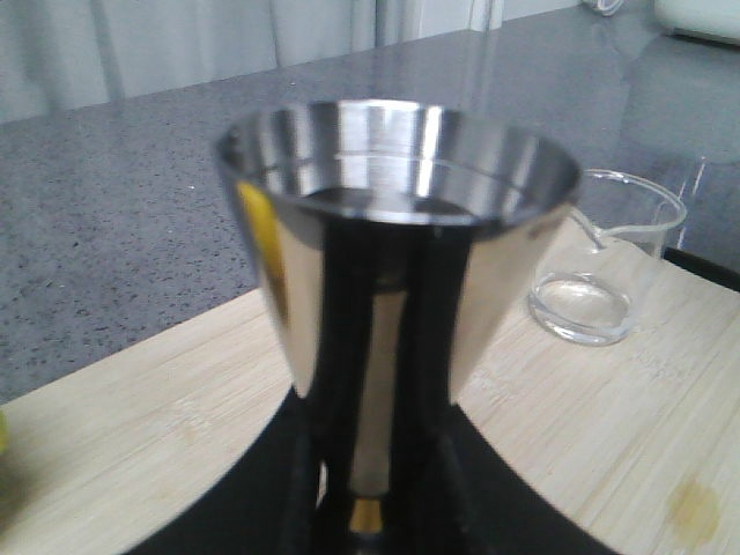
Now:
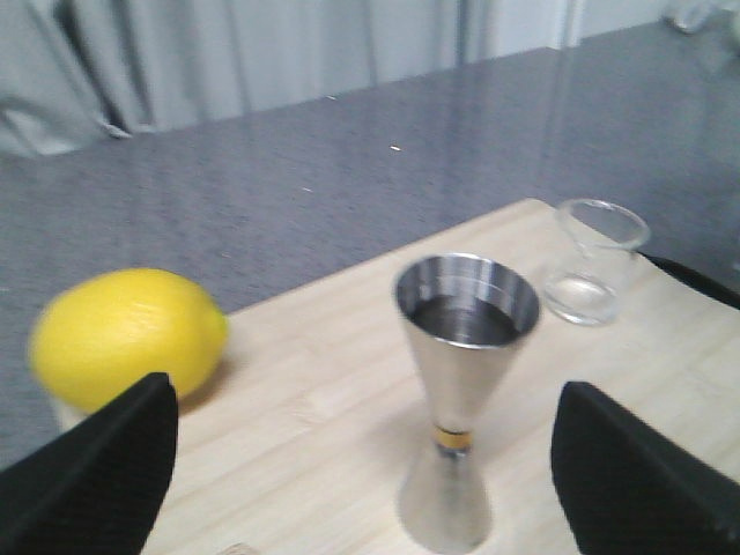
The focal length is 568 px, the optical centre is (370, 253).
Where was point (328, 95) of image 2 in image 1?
[223, 78]
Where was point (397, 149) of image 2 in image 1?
hidden
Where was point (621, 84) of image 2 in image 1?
[555, 62]
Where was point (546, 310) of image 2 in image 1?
[536, 323]
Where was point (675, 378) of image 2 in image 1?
[736, 414]
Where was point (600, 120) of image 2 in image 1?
[542, 97]
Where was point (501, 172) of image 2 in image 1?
hidden
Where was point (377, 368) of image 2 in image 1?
hidden
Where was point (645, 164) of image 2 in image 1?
[603, 140]
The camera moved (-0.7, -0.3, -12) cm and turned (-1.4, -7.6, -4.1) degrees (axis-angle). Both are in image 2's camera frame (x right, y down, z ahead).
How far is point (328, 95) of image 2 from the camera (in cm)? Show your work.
In image 1: (223, 78)
Lens distortion: small
With the camera's turn undone = (223, 78) rotated by (1.4, 7.6, 4.1) degrees = (313, 60)
Disparity in y = 60 - 95 = -35 px
Pixels from centre = 60 - 253 = -193 px
Depth = (focal length * move down - pixels from centre * move ahead) / disparity = (568 * (-0.3) - (-193) * (-12)) / (-35) = (-170.4 - 2316) / (-35) = -2486.4 / (-35) = 71.0 cm
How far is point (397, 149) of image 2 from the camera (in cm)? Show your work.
In image 1: hidden, so can't triangulate
Depth by eye ≈ 59.4 cm
